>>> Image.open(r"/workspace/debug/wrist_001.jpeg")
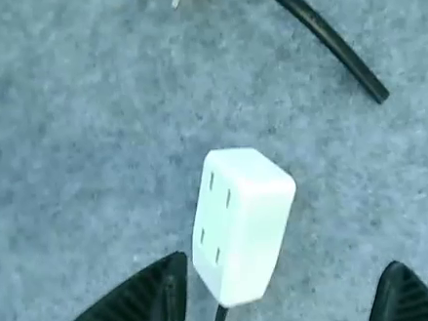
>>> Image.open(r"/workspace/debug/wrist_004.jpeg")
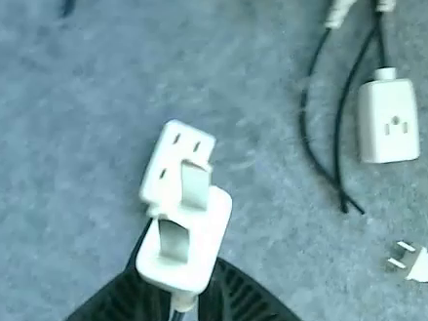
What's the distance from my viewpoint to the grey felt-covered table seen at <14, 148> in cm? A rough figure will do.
Roughly 26 cm.
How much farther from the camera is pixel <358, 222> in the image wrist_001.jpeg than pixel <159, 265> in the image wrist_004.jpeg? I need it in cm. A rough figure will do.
5 cm.
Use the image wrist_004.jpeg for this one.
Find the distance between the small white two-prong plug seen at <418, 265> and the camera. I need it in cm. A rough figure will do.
Roughly 27 cm.
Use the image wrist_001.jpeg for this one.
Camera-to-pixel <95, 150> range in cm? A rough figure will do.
Roughly 16 cm.
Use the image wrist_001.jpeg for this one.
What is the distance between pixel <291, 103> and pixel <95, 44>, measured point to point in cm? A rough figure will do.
Roughly 7 cm.
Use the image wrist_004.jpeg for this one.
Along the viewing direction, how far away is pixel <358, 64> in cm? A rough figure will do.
Roughly 28 cm.
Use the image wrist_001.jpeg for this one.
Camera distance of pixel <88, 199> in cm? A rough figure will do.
Roughly 17 cm.
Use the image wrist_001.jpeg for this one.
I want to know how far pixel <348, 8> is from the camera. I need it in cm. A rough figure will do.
Roughly 14 cm.
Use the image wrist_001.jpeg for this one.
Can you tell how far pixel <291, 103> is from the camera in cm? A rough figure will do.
Roughly 15 cm.
